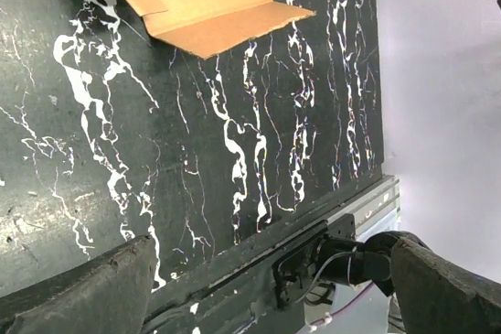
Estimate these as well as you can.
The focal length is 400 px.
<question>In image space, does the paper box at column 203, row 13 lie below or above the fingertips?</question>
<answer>The paper box at column 203, row 13 appears above the fingertips in the image.</answer>
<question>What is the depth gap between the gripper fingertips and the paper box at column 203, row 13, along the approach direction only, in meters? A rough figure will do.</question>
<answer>0.29 meters from the fingertips.</answer>
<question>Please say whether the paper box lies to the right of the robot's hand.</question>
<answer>no</answer>
